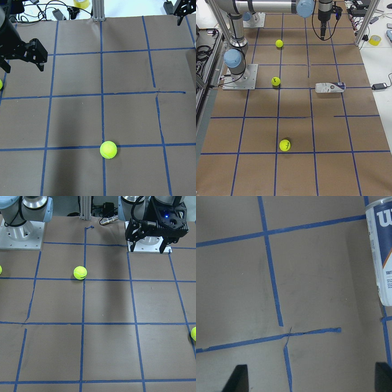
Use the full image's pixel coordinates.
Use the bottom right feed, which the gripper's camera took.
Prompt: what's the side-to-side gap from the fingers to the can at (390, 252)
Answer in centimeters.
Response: 17.7 right

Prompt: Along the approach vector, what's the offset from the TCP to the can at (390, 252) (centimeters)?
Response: 26.8

